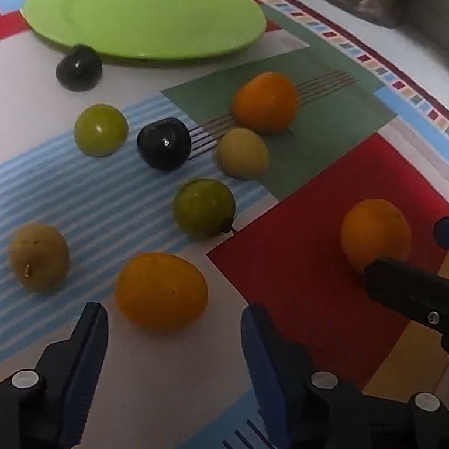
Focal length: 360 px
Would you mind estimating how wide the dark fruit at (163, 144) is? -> 27mm
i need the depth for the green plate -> 285mm
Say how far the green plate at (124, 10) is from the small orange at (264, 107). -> 184mm
